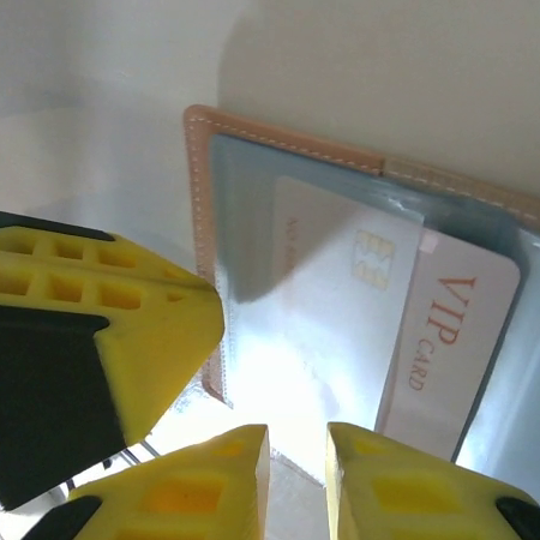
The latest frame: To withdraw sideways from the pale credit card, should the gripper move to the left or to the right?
Left.
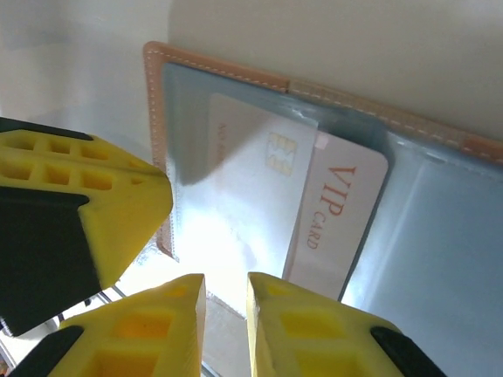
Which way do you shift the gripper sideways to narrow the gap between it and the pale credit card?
Right.
